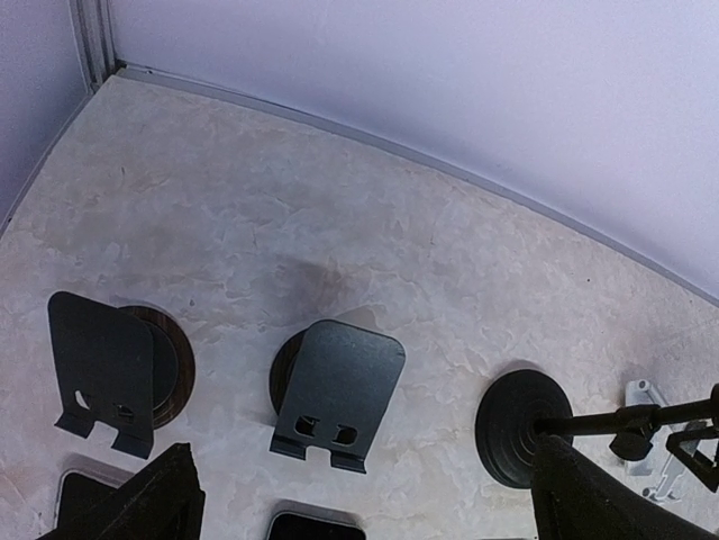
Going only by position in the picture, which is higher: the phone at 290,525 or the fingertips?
the fingertips
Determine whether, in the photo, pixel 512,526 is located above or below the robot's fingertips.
below
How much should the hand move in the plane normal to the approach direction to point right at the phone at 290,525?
5.0 cm left, 17.7 cm down
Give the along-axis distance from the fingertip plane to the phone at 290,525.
7.1 cm
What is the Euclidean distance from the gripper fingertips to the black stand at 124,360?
15.7 cm
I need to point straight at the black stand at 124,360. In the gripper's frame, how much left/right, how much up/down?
12.8 cm left, 3.8 cm down
